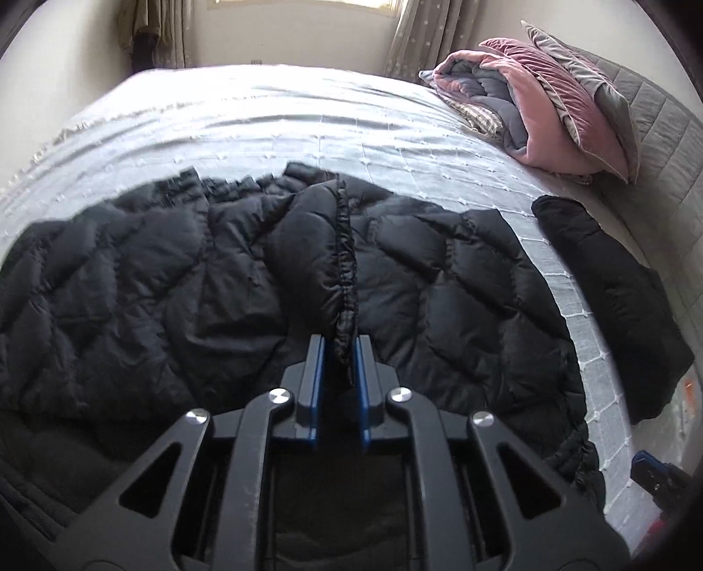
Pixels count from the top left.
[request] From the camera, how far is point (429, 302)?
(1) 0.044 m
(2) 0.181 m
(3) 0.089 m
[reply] (2) 0.181 m
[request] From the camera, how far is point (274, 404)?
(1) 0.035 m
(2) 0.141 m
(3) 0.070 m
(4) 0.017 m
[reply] (3) 0.070 m
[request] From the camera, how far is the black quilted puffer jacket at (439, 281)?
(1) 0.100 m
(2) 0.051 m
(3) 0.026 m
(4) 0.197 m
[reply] (4) 0.197 m
